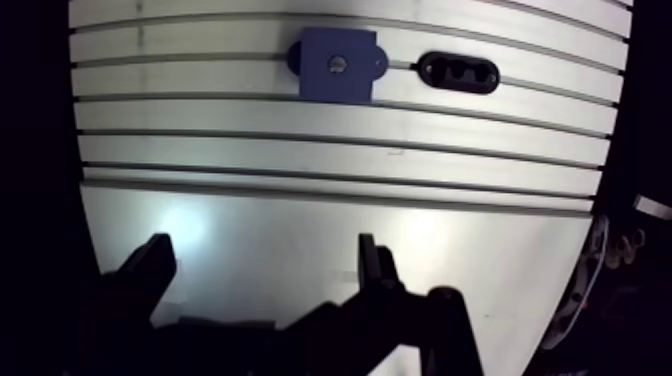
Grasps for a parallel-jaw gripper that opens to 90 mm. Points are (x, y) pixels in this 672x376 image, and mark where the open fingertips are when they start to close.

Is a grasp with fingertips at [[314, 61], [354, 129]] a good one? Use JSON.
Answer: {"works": false, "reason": "finger_hits_object"}

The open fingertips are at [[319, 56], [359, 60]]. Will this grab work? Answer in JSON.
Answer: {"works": false, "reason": "too_narrow"}

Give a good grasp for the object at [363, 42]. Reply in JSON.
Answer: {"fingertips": [[296, 60], [379, 65]]}

